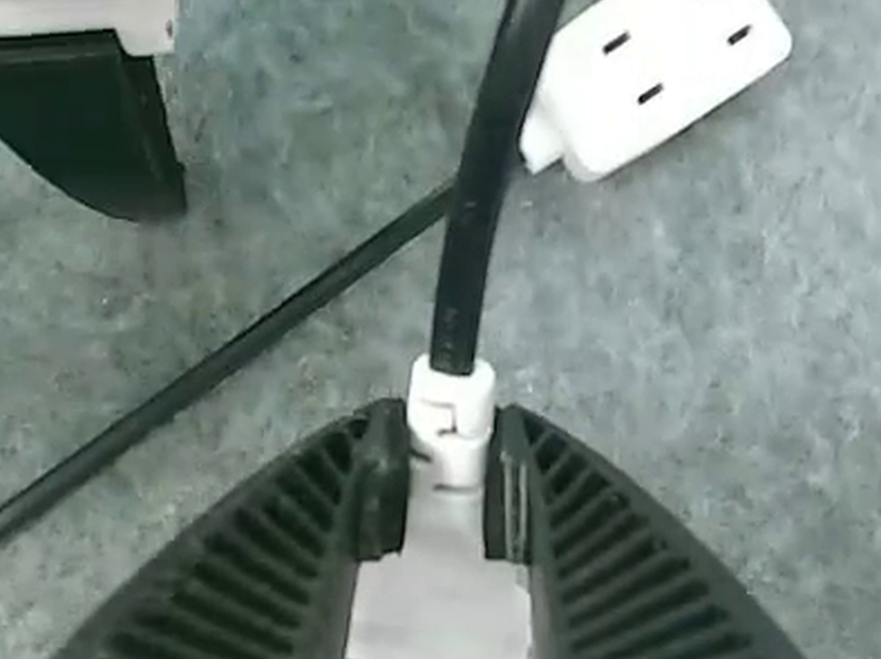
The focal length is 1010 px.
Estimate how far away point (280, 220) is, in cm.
21.1
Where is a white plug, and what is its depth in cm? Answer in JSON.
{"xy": [662, 50], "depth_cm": 20.5}
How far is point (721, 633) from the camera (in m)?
0.090
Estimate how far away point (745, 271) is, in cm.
22.0
